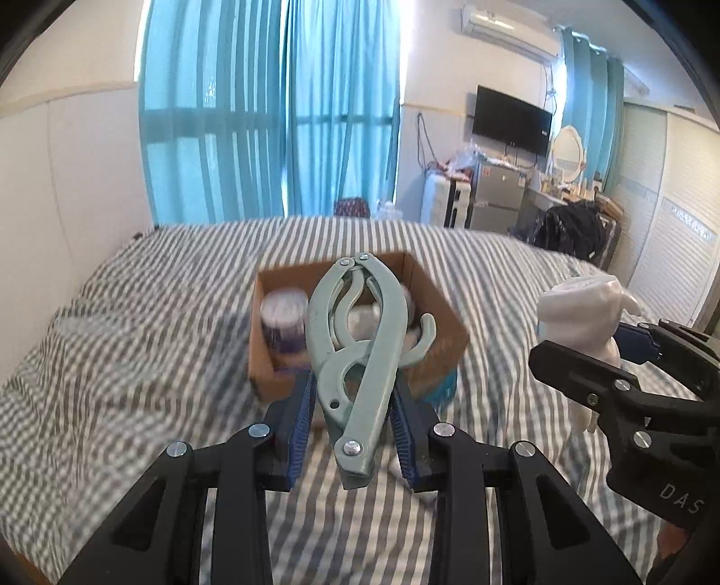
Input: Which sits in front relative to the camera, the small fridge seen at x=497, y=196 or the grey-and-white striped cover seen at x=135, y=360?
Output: the grey-and-white striped cover
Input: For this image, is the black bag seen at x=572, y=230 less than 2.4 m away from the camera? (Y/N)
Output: Y
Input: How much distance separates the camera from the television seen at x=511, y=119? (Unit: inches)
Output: about 60.2 in
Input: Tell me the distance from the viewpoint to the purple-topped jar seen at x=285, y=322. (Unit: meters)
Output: about 0.317 m
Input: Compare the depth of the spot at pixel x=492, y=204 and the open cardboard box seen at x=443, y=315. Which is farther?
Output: the spot at pixel x=492, y=204
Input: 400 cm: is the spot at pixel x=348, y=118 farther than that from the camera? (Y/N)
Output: N
